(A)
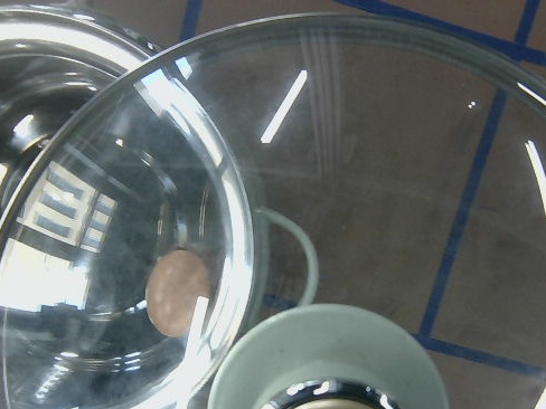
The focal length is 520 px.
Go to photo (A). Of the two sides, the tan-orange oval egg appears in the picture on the left.
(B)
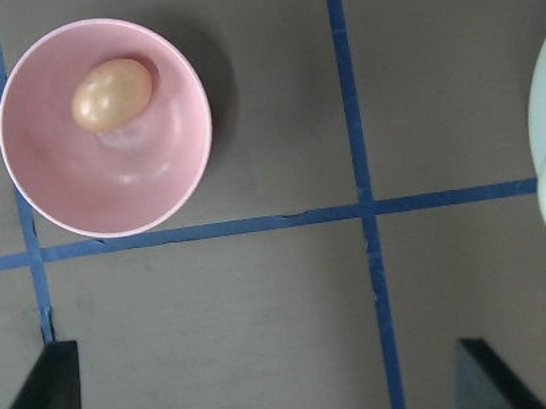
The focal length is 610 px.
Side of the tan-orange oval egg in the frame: left.
